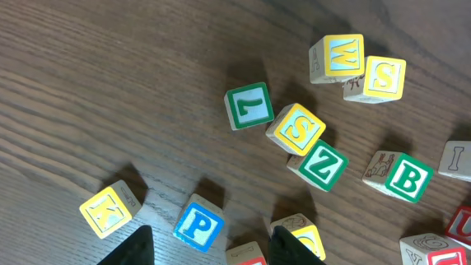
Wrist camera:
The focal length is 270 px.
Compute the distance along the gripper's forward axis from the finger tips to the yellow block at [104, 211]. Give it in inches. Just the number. 3.4
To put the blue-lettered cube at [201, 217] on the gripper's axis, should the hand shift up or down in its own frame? down
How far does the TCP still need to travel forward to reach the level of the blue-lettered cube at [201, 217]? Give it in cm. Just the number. 8.6
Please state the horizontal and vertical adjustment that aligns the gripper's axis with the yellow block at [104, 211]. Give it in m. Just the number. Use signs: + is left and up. (0.078, -0.059)
